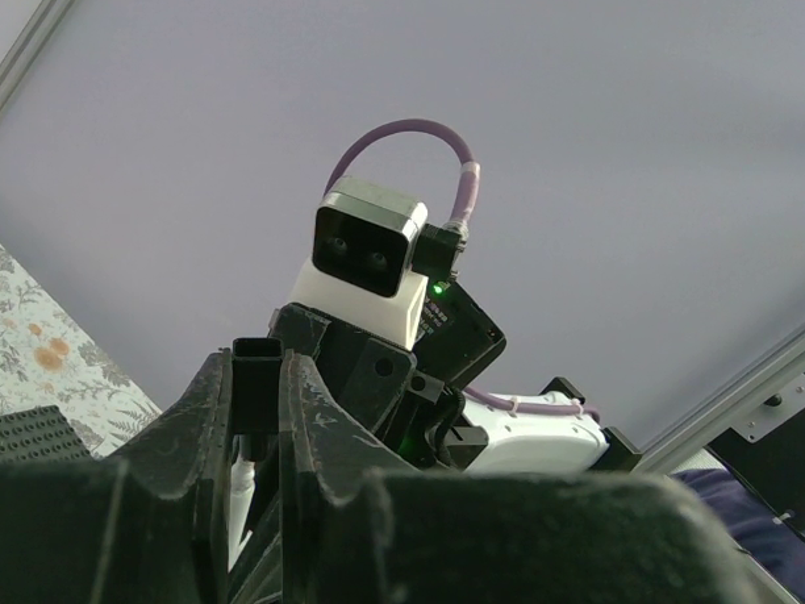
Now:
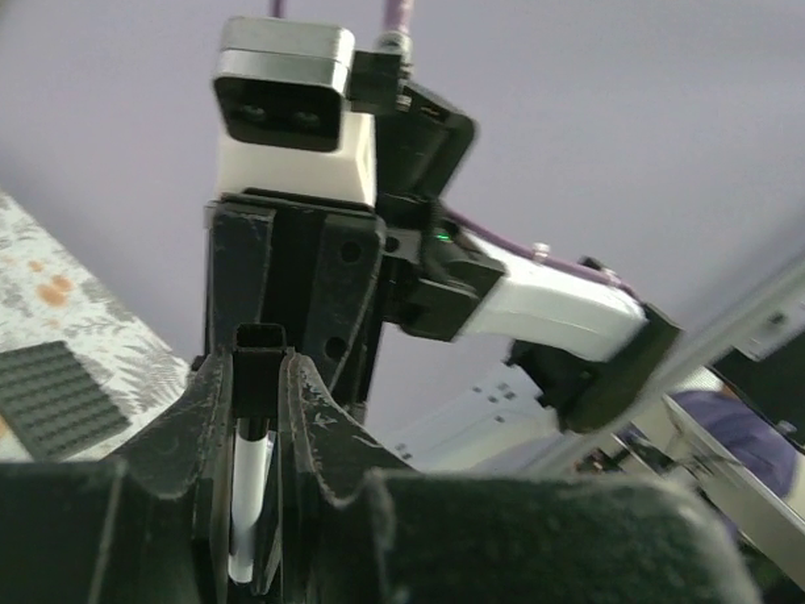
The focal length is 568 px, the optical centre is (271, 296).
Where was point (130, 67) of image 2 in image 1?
[138, 142]
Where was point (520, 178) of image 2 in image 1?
[510, 256]
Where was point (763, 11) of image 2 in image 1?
[736, 108]
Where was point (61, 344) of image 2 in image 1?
[54, 408]
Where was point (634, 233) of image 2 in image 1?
[624, 313]
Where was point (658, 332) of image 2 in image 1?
moved
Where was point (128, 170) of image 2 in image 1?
[131, 237]
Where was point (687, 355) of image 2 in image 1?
[681, 437]
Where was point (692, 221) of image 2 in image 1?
[680, 303]
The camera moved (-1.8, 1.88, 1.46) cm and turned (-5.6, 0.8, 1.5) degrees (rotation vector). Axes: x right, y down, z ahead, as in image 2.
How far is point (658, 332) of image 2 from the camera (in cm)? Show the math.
Same point in image 1: it moved, so can't triangulate
Estimated depth ~ 42.7 cm
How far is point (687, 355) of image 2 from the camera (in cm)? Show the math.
Same point in image 1: (681, 437)
Lens distortion: small
Without the rotation = (681, 437) rotated by (5.6, -0.8, -1.5) degrees = (665, 368)
Parallax in x = 665 - 687 = -22 px
Pixels from centre = 665 - 271 = 394 px
Depth = (focal length * move right - pixels from centre * move ahead) / parallax = (568 * (-1.8) - 394 * 1.46) / (-22) = (-1022.4 - 575.24) / (-22) = -1597.64 / (-22) = 72.6 cm
